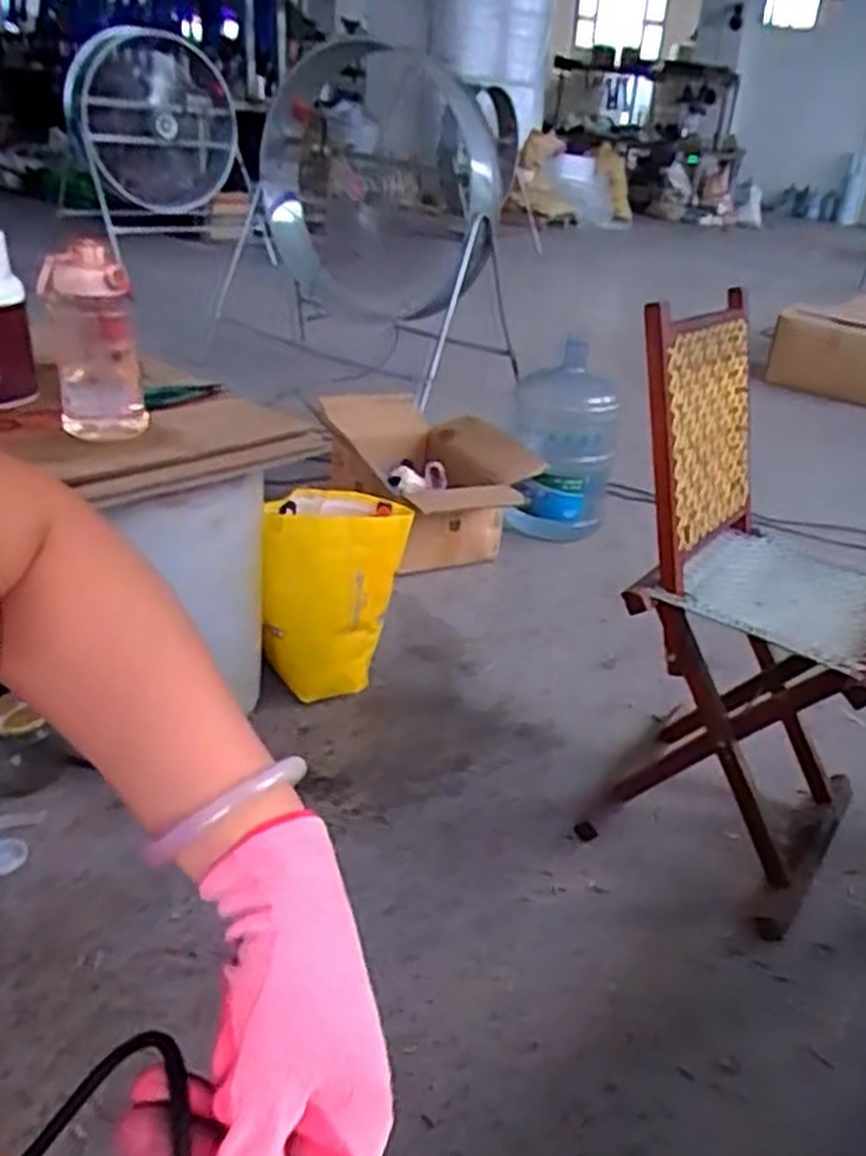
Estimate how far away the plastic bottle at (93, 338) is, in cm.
103.7
